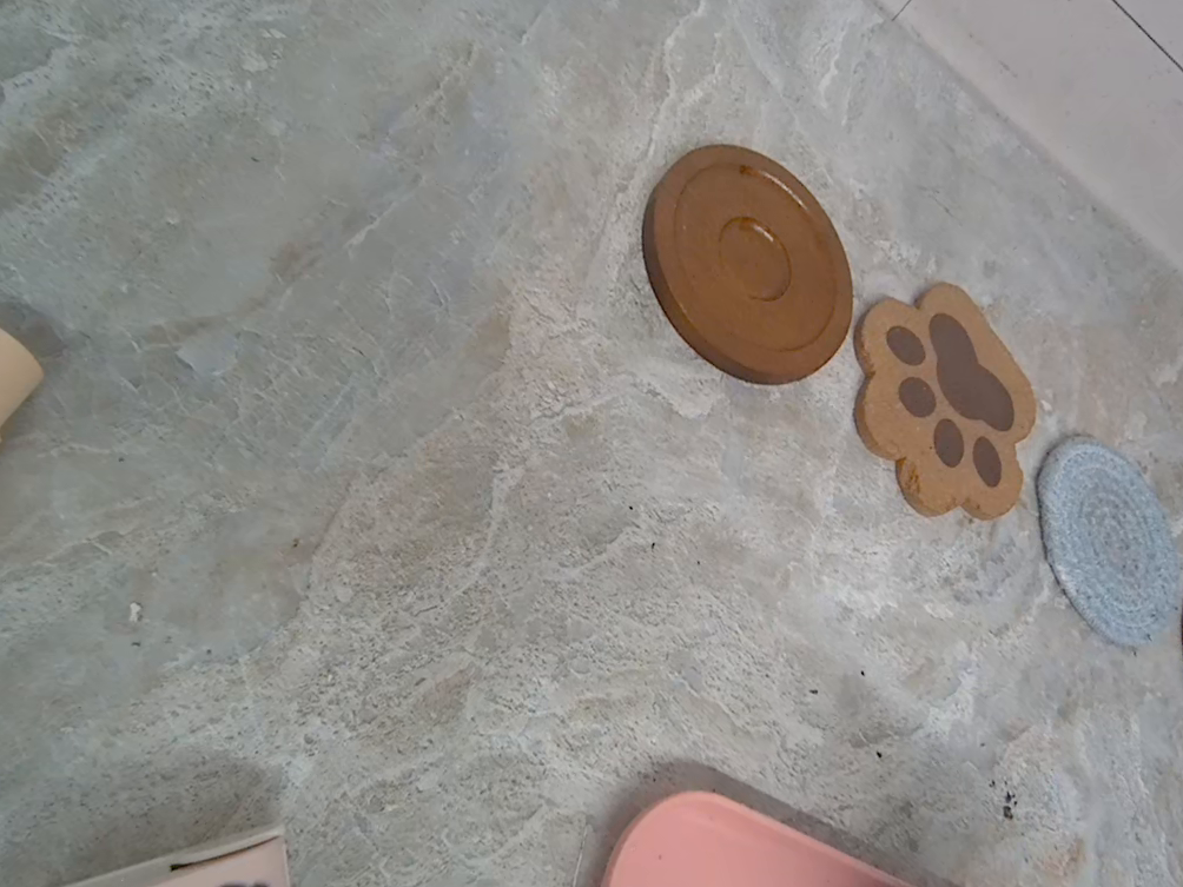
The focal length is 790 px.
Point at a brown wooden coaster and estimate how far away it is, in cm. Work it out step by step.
Pixel: (744, 247)
Edges: (675, 163), (818, 368)
Size in the image = √((818 - 675)² + (368 - 163)²) = 250 px
True size ≈ 10.9 cm
Distance from the camera = focal length × true size / size in the image = 790 × 10.9 / 250 = 34.4 cm
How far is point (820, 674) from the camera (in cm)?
32.8
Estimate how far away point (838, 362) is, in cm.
38.4
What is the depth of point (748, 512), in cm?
33.5
